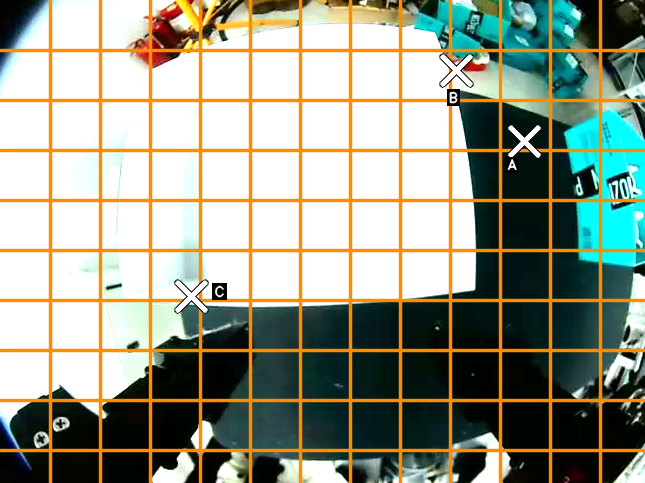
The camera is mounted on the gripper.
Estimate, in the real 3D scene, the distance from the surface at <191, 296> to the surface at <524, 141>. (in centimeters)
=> 56.7
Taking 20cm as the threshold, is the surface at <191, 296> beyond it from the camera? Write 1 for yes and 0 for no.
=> 1
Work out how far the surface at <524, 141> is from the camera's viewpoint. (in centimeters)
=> 31.7
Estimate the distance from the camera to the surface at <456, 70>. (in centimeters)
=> 102.9
